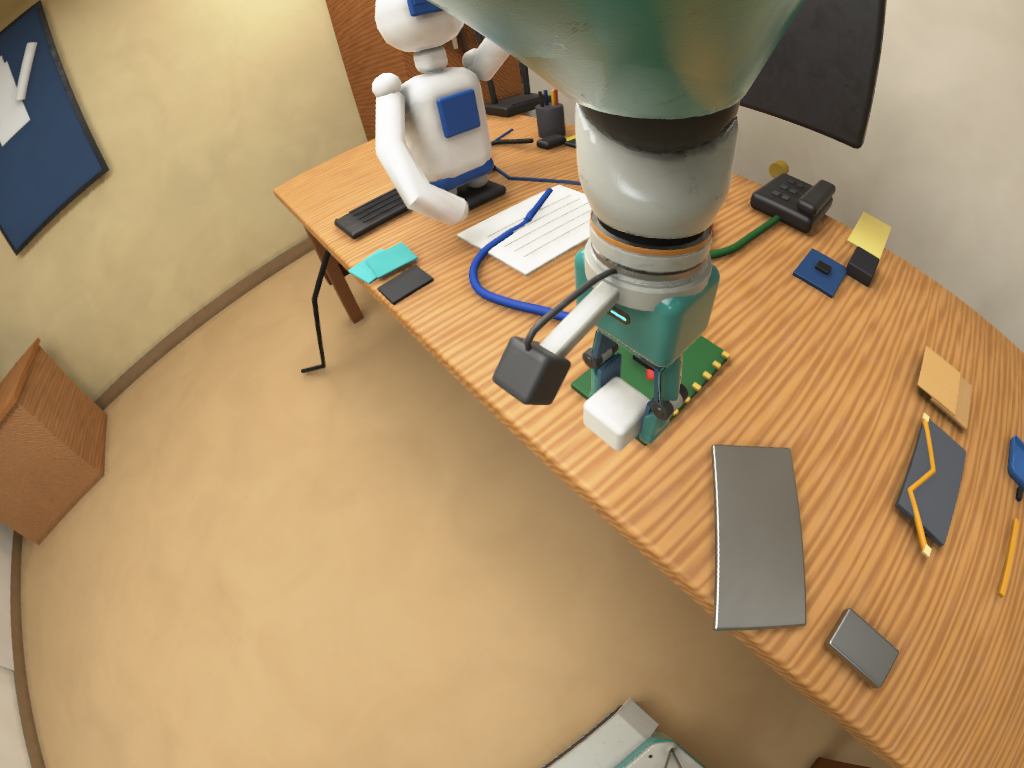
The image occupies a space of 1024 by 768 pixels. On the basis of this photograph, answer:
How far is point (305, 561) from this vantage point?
119.0cm

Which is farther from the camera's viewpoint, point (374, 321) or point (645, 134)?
point (374, 321)

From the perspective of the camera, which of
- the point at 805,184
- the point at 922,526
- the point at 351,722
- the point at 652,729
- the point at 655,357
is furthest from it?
the point at 351,722

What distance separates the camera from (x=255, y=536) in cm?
126.0

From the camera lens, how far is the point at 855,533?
0.35m

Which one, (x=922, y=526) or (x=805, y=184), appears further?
(x=805, y=184)

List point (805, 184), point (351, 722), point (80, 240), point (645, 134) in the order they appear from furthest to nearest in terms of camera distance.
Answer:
point (80, 240)
point (351, 722)
point (805, 184)
point (645, 134)

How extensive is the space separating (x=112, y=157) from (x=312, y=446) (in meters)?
2.05

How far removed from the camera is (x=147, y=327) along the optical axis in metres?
1.94

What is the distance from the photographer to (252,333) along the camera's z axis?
2.03 metres

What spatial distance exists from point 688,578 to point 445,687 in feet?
2.97

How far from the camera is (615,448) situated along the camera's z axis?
0.30 meters

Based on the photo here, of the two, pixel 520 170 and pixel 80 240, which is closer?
pixel 520 170

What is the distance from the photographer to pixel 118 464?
1.56 m

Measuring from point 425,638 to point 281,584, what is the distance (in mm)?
548

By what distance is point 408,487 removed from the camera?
1.33 metres

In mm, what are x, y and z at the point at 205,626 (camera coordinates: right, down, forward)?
(-1109, 878, 1036)

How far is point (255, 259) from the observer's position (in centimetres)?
228.0

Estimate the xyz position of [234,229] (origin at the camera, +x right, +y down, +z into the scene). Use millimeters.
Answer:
(-1728, -962, 2069)

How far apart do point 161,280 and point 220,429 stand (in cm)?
120.3

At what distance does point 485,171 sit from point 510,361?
832 millimetres

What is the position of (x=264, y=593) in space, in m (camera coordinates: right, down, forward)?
(-0.844, 0.715, 1.120)

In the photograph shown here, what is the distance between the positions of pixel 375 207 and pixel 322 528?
3.399 ft
